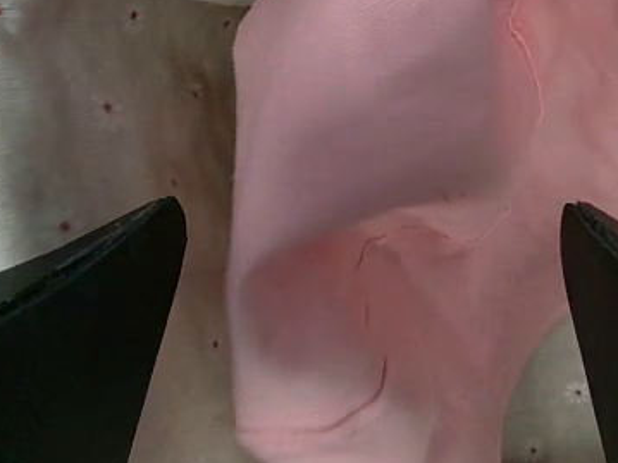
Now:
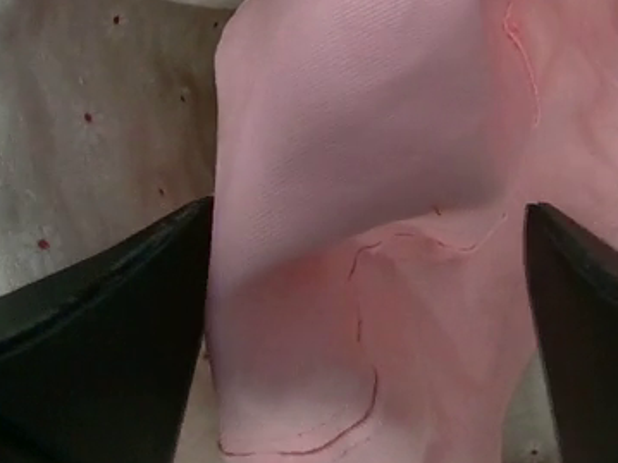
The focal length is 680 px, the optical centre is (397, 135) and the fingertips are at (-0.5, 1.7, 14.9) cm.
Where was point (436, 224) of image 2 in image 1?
[444, 214]
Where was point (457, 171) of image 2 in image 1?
[462, 163]
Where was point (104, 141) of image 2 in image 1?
[122, 131]
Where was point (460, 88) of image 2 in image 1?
[469, 76]
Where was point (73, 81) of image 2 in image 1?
[93, 72]
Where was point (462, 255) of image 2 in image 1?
[467, 248]
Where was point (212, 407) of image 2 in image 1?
[223, 390]
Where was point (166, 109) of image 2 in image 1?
[179, 103]
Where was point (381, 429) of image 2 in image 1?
[390, 410]
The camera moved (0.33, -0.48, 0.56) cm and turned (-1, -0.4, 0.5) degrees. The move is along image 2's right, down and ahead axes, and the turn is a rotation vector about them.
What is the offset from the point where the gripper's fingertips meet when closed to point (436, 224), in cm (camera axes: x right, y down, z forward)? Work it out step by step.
Same point in image 1: (444, 214)
Lens distortion: small
Corrected for the turn = (444, 214) rotated by (1, 0.4, -0.5) degrees = (449, 202)
Disparity in y = 202 - 224 = -22 px
Pixels from centre = 202 - 135 = 67 px
Depth = (focal length * move down - pixels from centre * move ahead) / disparity = (680 * (-0.48) - 67 * 0.56) / (-22) = (-326.4 - 37.52) / (-22) = -363.92 / (-22) = 16.5 cm
Right of the camera = (x - centre x) * depth / focal length = (436 - 397) * 16.5 / 680 = 0.9 cm
Down from the camera = (y - centre y) * depth / focal length = (224 - 135) * 16.5 / 680 = 2.2 cm
Offset = (right, down, depth) - fingertips = (0.9, 2.2, 16.5) - (-0.5, 1.7, 14.9) = (1.4, 0.5, 1.6) cm
Between the fingers? maybe
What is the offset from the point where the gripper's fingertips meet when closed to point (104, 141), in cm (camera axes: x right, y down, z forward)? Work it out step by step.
Same point in image 1: (122, 131)
Lens distortion: small
Corrected for the turn = (122, 131) rotated by (1, 0.4, -0.5) degrees = (127, 122)
Disparity in x = 127 - 104 = 23 px
Pixels from centre = 127 - 397 = -270 px
Depth = (focal length * move right - pixels from centre * move ahead) / disparity = (680 * 0.33 - (-270) * 0.56) / 23 = (224.4 - (-151.2)) / 23 = 375.6 / 23 = 16.3 cm
Right of the camera = (x - centre x) * depth / focal length = (104 - 397) * 16.3 / 680 = -7.0 cm
Down from the camera = (y - centre y) * depth / focal length = (141 - 135) * 16.3 / 680 = 0.1 cm
Offset = (right, down, depth) - fingertips = (-7.0, 0.1, 16.3) - (-0.5, 1.7, 14.9) = (-6.5, -1.6, 1.4) cm
Between the fingers? no
